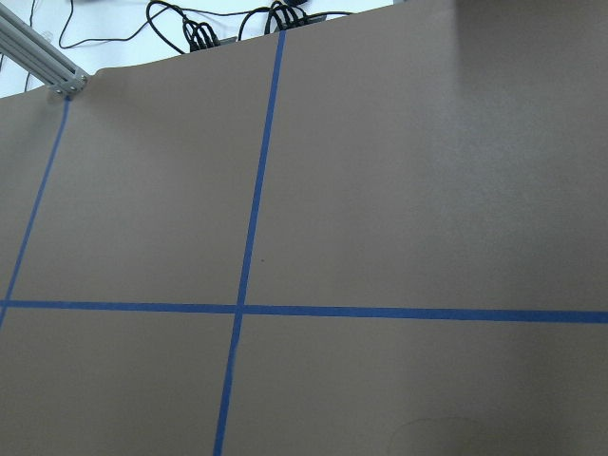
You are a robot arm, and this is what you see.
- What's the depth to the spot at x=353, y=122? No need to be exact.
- The camera is 526 mm from the spot at x=353, y=122.
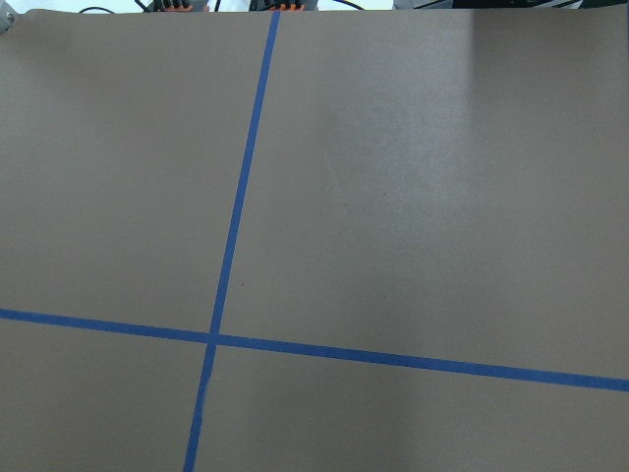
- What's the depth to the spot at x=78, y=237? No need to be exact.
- The camera is 506 mm from the spot at x=78, y=237.
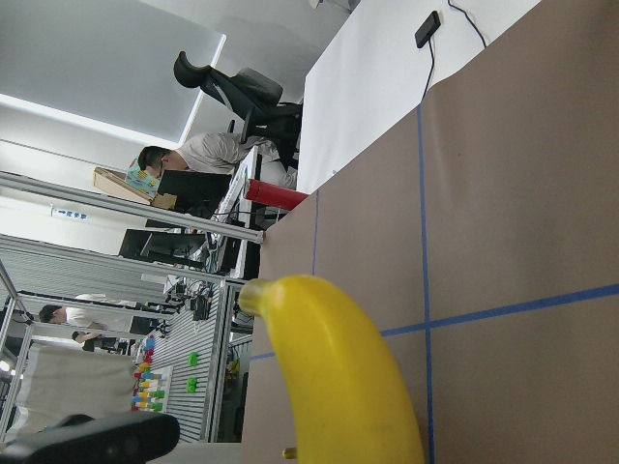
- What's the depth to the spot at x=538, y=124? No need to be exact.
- The camera is 563 mm from the spot at x=538, y=124.
